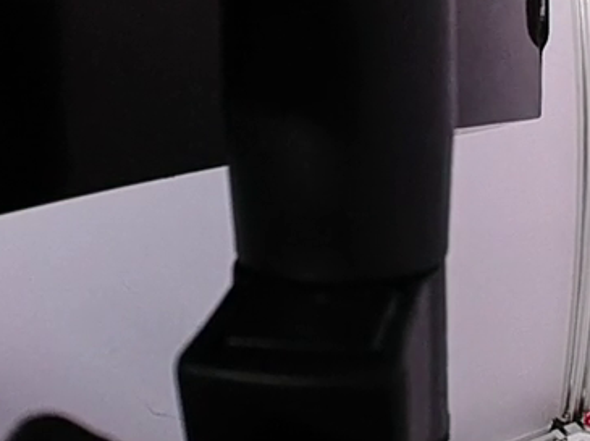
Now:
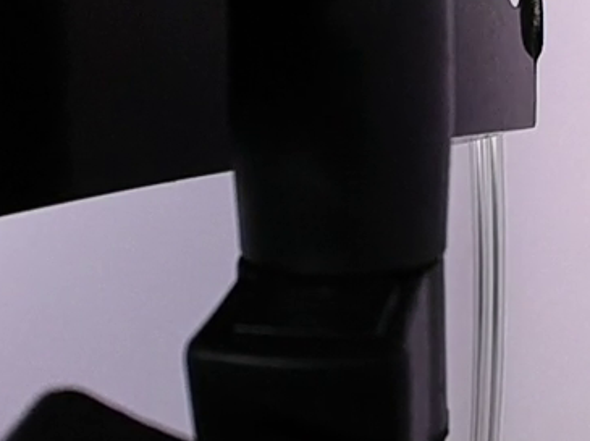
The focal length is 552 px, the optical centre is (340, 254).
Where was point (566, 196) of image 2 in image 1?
out of view
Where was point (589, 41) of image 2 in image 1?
out of view
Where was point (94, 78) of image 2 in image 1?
on the gripper
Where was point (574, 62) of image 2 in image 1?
out of view
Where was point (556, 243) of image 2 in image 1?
out of view
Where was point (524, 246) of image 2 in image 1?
out of view
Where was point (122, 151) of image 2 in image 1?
on the gripper
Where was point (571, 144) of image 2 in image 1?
out of view
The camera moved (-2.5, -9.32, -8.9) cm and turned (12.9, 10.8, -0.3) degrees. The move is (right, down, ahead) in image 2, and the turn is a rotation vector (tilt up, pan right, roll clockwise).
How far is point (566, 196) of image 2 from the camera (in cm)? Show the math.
Match in image 1: out of view, so can't triangulate
Depth: about 59.3 cm
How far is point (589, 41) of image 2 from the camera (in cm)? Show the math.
Match in image 1: out of view, so can't triangulate
Depth: about 52.8 cm
